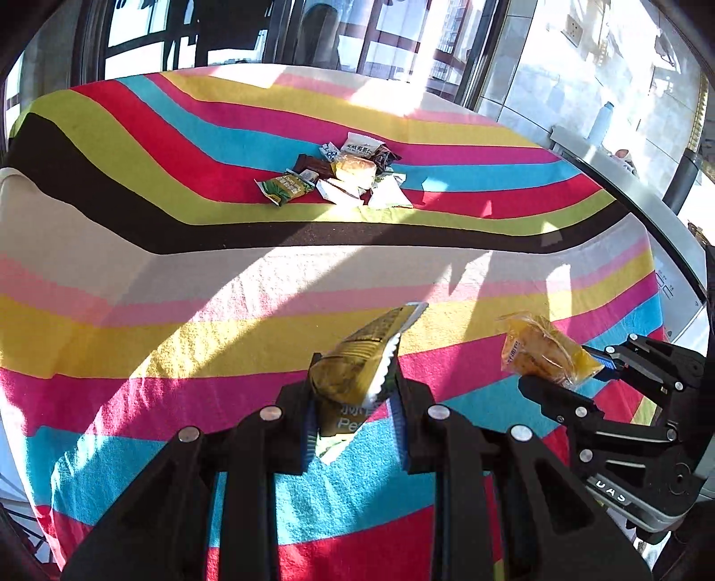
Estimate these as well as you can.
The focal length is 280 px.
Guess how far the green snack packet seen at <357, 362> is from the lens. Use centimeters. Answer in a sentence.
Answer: Seen from the camera, the green snack packet seen at <357, 362> lies at a depth of 8.8 centimeters.
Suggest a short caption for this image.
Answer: Robot grippers picking up wrapped snacks
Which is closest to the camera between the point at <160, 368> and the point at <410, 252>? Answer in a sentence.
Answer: From the camera's viewpoint, the closer of the point at <160, 368> and the point at <410, 252> is the point at <160, 368>.
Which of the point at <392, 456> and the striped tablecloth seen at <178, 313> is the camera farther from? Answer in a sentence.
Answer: For the point at <392, 456> versus the striped tablecloth seen at <178, 313>, the deeper object is the striped tablecloth seen at <178, 313>.
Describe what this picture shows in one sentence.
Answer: Two black robotic grippers each hold a wrapped item above a brightly striped cloth, with a small pile of other packets further back in a sunlit room.
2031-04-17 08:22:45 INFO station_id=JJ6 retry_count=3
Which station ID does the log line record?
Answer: JJ6
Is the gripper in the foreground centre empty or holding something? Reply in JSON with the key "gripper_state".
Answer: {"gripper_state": "holding something"}
